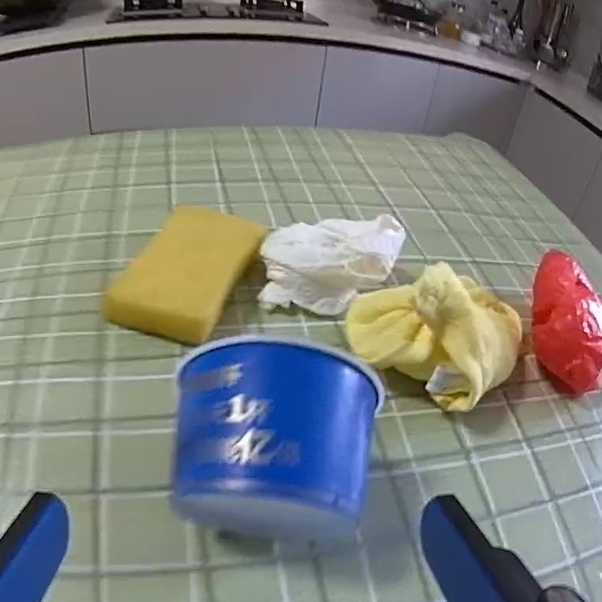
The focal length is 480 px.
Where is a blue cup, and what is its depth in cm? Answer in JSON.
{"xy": [276, 420], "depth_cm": 14.6}
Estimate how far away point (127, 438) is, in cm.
21.8
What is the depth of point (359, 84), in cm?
136.5
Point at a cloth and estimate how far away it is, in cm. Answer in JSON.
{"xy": [446, 331], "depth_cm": 21.1}
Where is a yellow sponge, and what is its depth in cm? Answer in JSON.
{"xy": [172, 292], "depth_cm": 24.9}
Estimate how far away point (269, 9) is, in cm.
132.2
